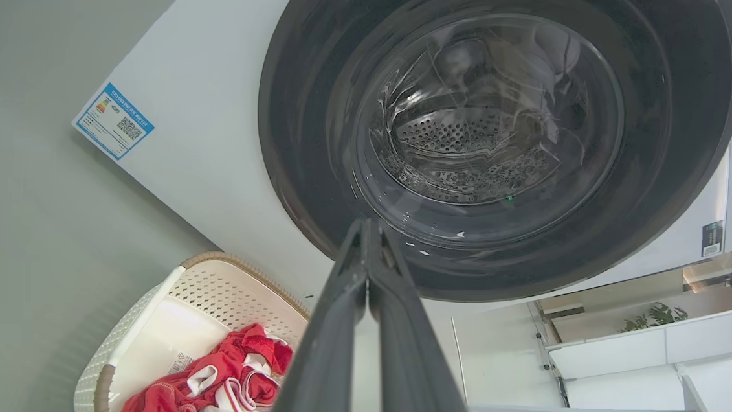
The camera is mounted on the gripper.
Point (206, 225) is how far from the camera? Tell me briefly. Estimated at 50.1 cm.
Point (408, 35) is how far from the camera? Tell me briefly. Estimated at 30.0 cm.
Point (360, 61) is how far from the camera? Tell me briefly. Estimated at 31.4 cm.
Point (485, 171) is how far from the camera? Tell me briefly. Estimated at 43.4 cm.
